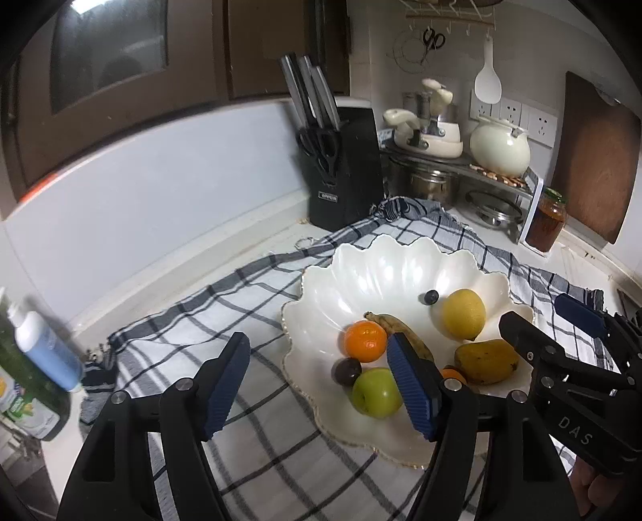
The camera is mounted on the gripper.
The dark plum located at [347, 371] appears at a camera distance of 225 mm.
The direct distance between the lemon located at [464, 314] and point [443, 144] works out to 402 mm.
A straight line from point [181, 307] to the dark plum located at [347, 371] would be 250 mm long.
Between the small dark berry located at [431, 297] and the green apple located at [376, 393], the more distant from the lens is the small dark berry.
For the lemon located at [464, 314] versus point [181, 307], closer to the camera is the lemon located at [464, 314].
